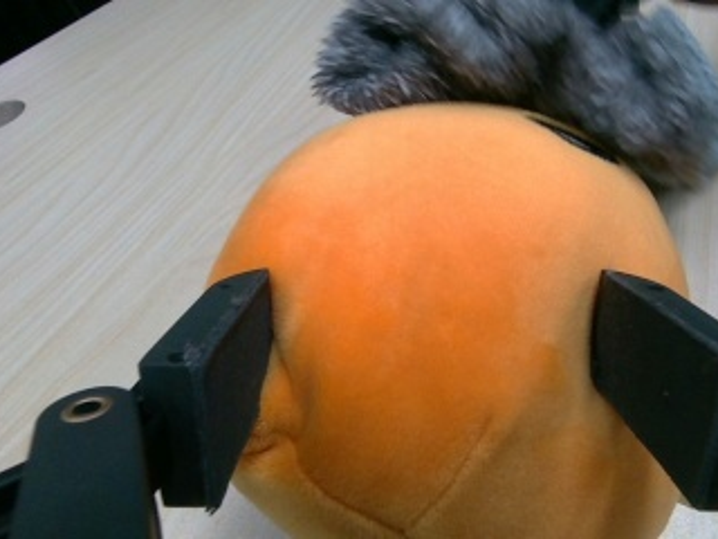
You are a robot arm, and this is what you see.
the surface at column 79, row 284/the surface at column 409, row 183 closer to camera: the surface at column 409, row 183
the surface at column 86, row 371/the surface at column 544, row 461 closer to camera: the surface at column 544, row 461
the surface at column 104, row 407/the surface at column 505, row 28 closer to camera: the surface at column 104, row 407
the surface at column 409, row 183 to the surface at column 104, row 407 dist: 6.3 cm
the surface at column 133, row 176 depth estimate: 30.5 cm
